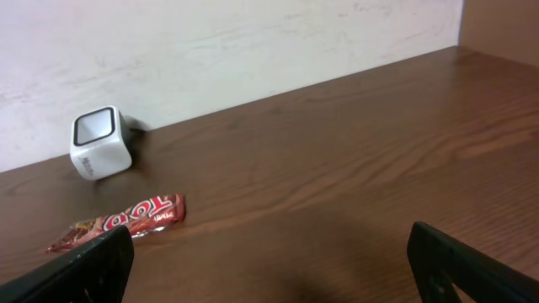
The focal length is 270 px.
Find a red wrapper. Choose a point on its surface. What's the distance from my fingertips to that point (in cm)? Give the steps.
Where the fingertips would meet: at (266, 250), depth: about 9.5 cm
Red wrapper: at (157, 211), depth: about 33.9 cm
Ahead = object depth - fingertip depth = 33.9 - 9.5 = 24.4 cm
Right of the fingertips: about -13.6 cm
Down from the fingertips: about 4.2 cm
Total distance = sqrt(ahead^2 + right^2 + down^2) = sqrt(24.4^2 + (-13.6)^2 + 4.2^2) = 28.2 cm
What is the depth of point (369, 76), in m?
0.58
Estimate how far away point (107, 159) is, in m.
0.46
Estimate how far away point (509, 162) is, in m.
0.30
